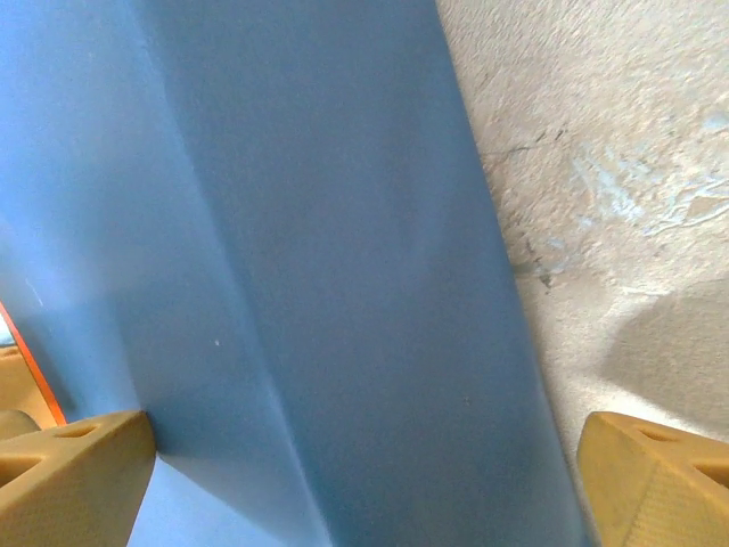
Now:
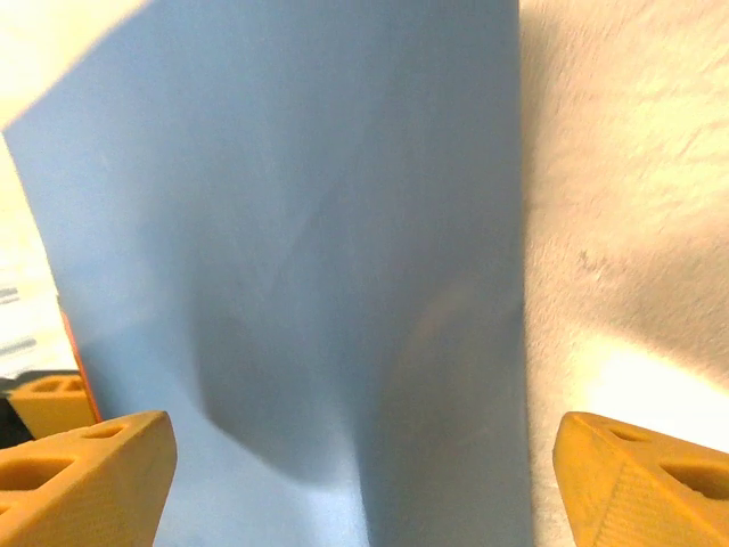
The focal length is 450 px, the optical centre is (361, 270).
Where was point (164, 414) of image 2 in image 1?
on the gripper
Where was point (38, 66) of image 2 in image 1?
out of view
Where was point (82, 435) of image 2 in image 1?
on the gripper
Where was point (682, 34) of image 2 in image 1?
out of view
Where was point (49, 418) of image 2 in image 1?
out of view
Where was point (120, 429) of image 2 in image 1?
on the gripper
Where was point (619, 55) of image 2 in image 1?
out of view
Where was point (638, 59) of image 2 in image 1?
out of view
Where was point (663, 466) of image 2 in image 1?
on the gripper
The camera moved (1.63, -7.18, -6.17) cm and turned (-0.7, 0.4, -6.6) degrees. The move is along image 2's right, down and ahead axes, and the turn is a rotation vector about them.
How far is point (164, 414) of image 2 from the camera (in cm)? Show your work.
Same point in image 1: it moves with the camera, so can't triangulate
Depth by eye ≈ 9.1 cm
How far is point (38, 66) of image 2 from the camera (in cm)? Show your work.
Same point in image 1: out of view, so can't triangulate
Depth by eye ≈ 29.6 cm
